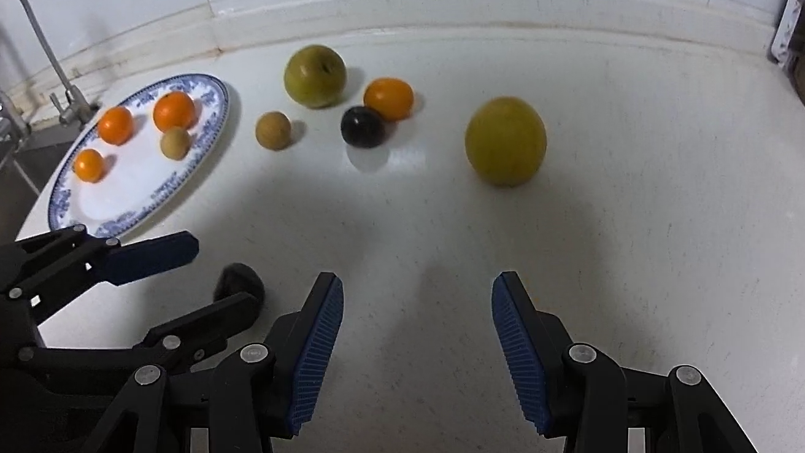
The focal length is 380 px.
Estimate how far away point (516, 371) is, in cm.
8.7
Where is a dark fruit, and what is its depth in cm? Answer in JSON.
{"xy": [362, 126], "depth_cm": 24.2}
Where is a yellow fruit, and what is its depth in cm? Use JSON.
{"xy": [273, 129], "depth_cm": 24.8}
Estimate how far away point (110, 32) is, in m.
0.373
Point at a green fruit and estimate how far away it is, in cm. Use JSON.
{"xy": [505, 132], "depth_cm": 19.7}
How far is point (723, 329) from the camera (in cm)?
14.3
